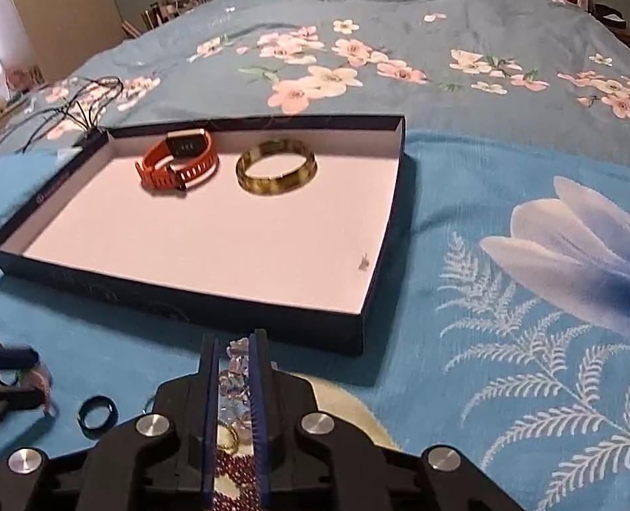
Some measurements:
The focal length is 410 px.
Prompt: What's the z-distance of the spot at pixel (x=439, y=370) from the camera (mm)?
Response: 180 mm.

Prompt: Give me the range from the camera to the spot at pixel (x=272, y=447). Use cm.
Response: 7.5 cm.

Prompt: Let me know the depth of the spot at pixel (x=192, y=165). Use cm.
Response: 31.1 cm.

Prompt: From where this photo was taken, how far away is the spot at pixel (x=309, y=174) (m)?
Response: 0.302 m.

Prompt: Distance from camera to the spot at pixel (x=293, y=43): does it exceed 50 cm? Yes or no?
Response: Yes.

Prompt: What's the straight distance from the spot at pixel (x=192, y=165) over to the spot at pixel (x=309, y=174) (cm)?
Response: 9.4 cm.

